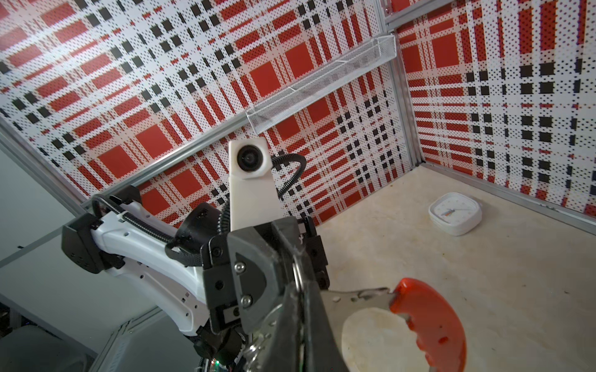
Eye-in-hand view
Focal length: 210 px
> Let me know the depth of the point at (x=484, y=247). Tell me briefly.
Approximately 44.8 cm.
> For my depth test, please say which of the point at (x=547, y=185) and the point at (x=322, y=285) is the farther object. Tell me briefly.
The point at (x=547, y=185) is further.
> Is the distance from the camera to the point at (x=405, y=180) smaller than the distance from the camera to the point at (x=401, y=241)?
No
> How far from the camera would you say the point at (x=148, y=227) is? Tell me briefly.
Somewhere near 31.6 cm.
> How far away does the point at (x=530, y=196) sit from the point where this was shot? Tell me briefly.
Its depth is about 51.0 cm.
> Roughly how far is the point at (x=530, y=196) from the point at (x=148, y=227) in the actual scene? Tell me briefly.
They're about 81.5 cm apart.
